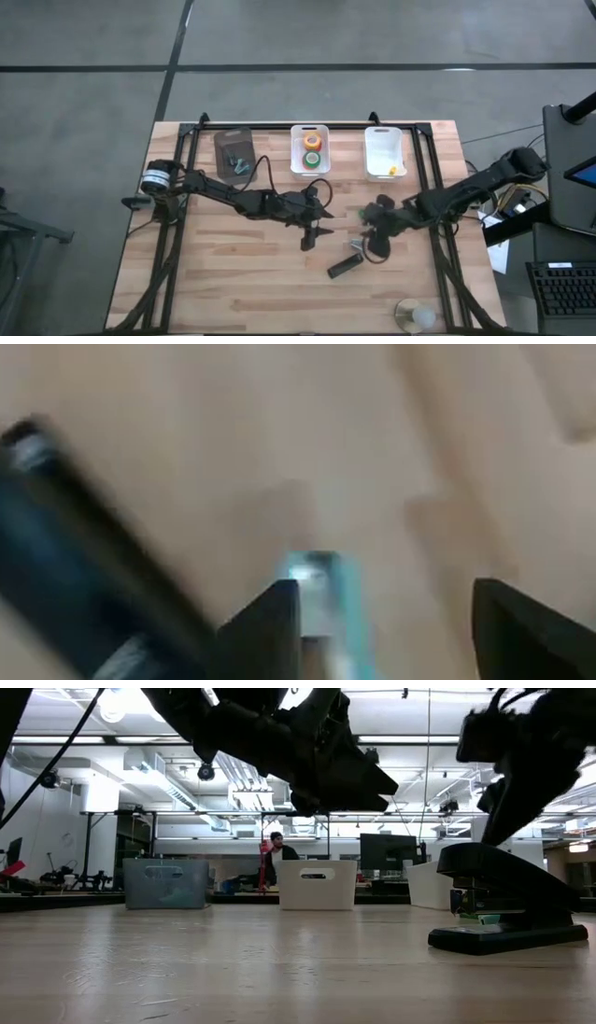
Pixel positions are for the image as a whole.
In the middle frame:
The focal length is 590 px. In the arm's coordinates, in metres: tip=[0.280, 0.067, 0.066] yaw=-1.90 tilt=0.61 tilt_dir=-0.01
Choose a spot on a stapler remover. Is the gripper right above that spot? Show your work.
Stapler remover: pixel (337, 663)
Going straight down, the gripper lands at: (427, 625)
Offset right in the image ≈ -0.022 m
Offset up in the image ≈ -0.011 m
Image right, in the arm's axes = (cos(yaw), sin(yaw)) = (cos(-1.90), sin(-1.90)) = (-0.323, -0.946)
Image up, in the arm's axes = (-sin(yaw), cos(yaw)) = (0.946, -0.323)
Move = offset right · image right + offset up · image up = -0.022 · (-0.323, -0.946) + (-0.011) · (0.946, -0.323) = (-0.003, 0.024) m
Goal = tip + move = (0.280, 0.067) + (-0.003, 0.024) = (0.277, 0.091) m
Length of the move = √((-0.003)² + 0.024²) = 0.024 m
Lined up (within 0.02 m)? 0.024 ≥ 0.02, so no
